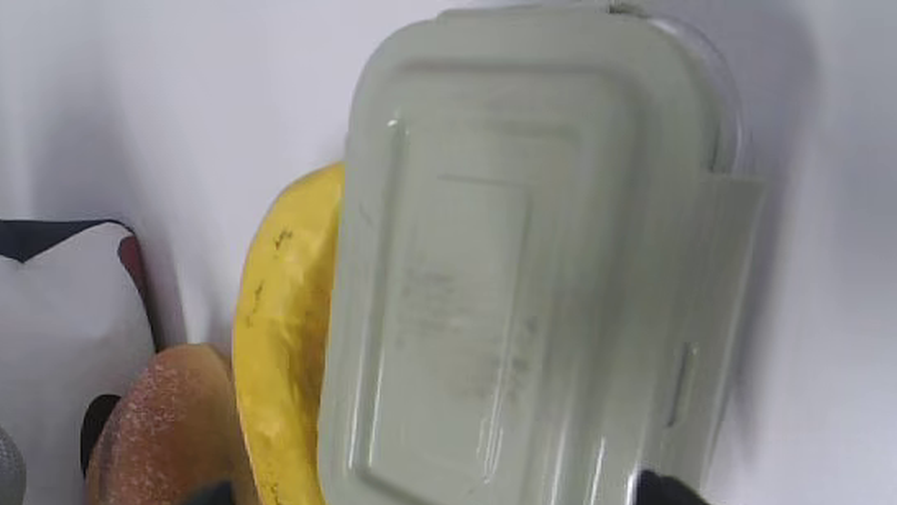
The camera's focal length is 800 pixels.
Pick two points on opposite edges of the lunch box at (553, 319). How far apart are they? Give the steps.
Physical span ≈ 10.2 cm
Opposite edges: (335, 278), (732, 354)
Apparent span = √((732 − 335)² + (354 − 278)²) = 404 px
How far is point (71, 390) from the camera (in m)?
0.334
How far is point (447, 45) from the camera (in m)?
0.185
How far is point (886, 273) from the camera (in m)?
0.183
